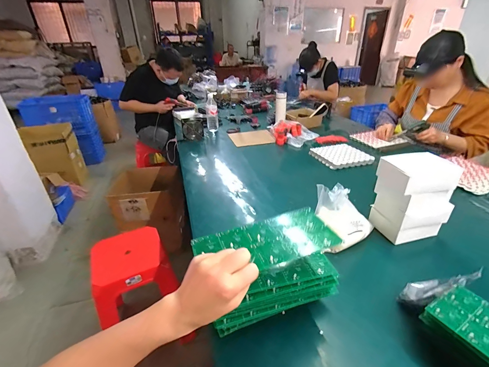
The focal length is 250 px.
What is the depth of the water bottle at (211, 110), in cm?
156.1
